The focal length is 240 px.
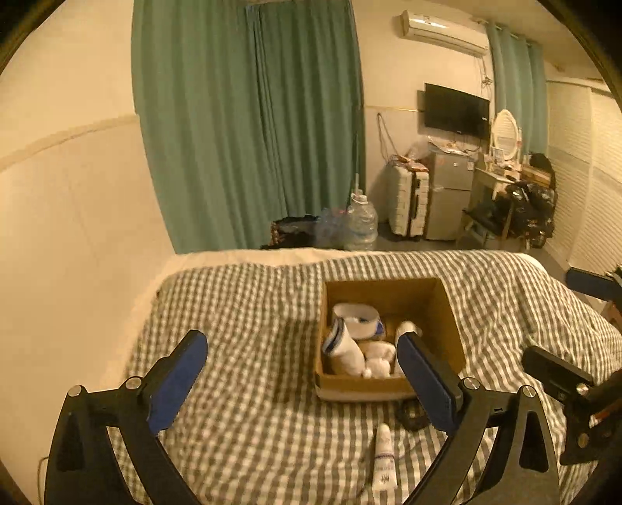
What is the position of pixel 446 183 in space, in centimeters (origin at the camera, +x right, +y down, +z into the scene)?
(120.4, -69.5, 164.7)

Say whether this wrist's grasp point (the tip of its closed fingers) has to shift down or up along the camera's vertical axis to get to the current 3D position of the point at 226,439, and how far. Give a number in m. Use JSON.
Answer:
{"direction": "down", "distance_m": 0.201}

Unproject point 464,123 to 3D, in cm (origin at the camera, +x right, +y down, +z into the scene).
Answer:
(153.6, -135.2, 156.3)

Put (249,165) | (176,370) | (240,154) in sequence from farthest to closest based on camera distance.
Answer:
(249,165) → (240,154) → (176,370)

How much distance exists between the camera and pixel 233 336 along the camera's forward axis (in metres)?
0.450

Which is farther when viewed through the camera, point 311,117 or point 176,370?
point 311,117

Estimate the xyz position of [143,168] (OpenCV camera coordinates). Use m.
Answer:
(-0.534, -0.333, 0.630)

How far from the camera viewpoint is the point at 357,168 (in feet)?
7.040

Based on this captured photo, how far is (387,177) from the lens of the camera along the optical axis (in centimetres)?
209.0

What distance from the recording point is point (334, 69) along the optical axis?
5.327ft

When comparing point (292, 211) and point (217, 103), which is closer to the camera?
point (217, 103)

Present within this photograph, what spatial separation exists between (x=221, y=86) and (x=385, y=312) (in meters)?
1.536

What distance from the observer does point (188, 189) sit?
102.4 centimetres

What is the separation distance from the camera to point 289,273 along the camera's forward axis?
1.981ft

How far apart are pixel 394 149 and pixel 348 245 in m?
1.045

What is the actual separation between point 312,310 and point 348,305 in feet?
0.296

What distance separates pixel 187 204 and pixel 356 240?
1244 millimetres

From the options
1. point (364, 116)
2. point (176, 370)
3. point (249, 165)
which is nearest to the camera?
point (176, 370)

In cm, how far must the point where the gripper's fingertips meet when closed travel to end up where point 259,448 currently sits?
24.4

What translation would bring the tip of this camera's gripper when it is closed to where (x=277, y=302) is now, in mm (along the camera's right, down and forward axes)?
(-54, 44, 400)

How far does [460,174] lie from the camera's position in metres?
1.583

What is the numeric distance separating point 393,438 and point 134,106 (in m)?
1.102

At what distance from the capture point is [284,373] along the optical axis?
0.390 meters

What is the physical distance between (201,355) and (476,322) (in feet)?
1.661

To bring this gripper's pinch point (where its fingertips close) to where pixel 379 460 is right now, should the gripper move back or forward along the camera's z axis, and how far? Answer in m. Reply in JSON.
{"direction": "forward", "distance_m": 0.104}

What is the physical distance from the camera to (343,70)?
1.603m

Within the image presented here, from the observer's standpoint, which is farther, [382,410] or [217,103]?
[217,103]
